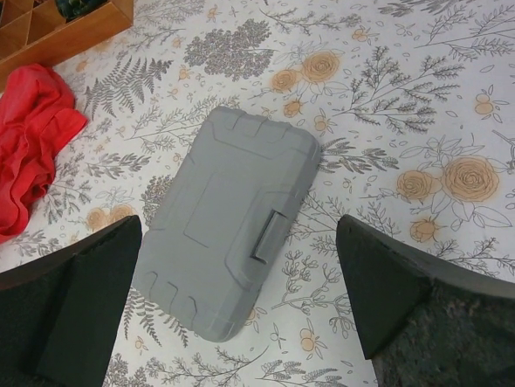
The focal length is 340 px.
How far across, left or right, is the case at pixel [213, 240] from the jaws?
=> From here, 0.021 m left.
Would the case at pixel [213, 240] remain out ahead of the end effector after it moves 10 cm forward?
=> nope
